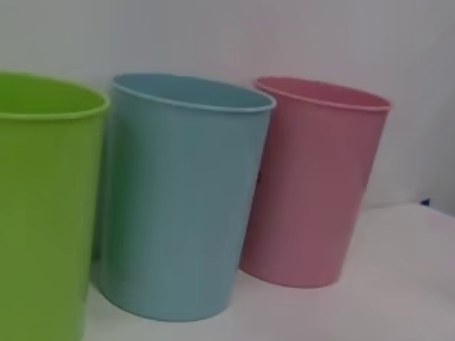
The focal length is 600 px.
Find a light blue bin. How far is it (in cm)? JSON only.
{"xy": [180, 177], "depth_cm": 52.3}
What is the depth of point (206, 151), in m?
0.513
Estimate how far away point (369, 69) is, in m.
0.827
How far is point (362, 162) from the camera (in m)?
0.636
